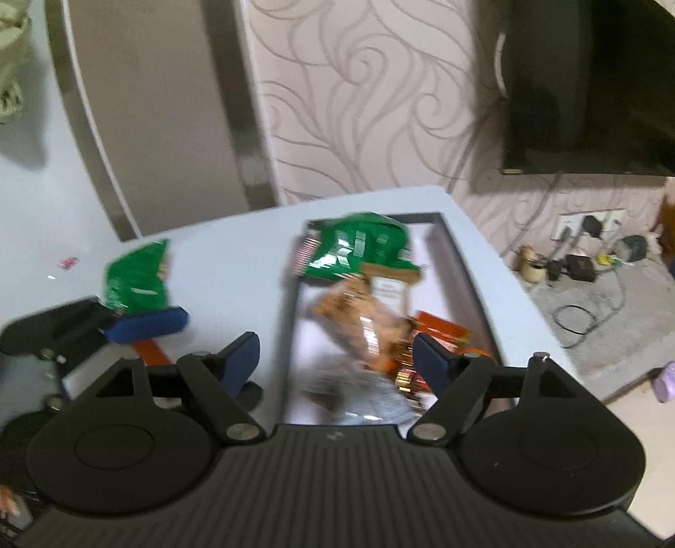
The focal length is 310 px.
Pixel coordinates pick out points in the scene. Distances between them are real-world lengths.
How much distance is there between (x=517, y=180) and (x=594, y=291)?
0.451 metres

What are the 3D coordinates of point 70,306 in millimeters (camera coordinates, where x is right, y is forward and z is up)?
(-179, 154, -28)

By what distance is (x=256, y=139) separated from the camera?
49.8 cm

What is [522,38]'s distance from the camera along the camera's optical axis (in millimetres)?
370

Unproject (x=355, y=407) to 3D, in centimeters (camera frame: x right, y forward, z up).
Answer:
(1.4, 20.9, -10.2)

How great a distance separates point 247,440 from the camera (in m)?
0.051

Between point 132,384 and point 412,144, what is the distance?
62.3 cm

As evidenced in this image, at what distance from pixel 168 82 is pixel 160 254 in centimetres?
30.7

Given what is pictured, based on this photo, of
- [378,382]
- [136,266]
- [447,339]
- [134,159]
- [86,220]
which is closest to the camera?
[378,382]

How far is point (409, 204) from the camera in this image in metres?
0.479

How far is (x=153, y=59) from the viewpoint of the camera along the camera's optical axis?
0.382 metres

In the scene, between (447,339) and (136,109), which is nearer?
(447,339)

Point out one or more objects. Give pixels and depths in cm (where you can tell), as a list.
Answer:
- brown-and-gold wrapped candy (404, 371)
- orange wrapper (443, 331): 25.5 cm
- red stick packet (147, 350): 29.7 cm
- black tray (468, 269)
- green bag (359, 249): 31.8 cm

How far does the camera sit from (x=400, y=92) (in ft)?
1.706

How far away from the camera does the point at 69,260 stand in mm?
494

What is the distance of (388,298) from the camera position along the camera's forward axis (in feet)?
0.948

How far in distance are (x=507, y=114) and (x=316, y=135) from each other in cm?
36.9

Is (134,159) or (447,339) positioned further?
(134,159)
